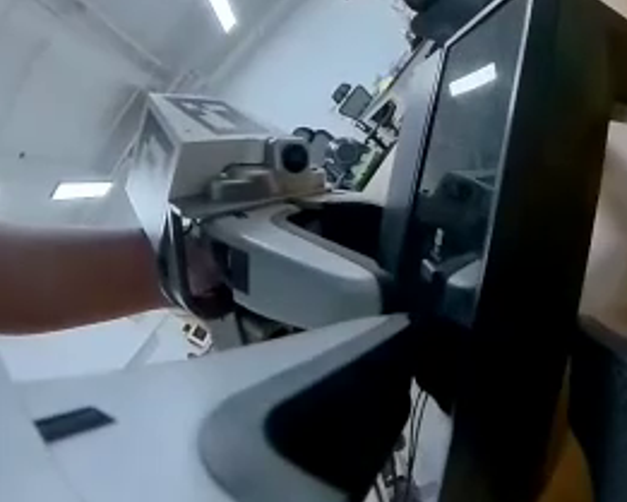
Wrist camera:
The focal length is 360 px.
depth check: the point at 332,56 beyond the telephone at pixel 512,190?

Yes.

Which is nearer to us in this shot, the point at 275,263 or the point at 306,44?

point at 275,263

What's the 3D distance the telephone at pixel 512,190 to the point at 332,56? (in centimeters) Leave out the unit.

538

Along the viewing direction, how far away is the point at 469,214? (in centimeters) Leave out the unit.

9

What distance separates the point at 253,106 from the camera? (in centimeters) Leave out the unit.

502

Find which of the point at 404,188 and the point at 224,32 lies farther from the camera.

point at 224,32

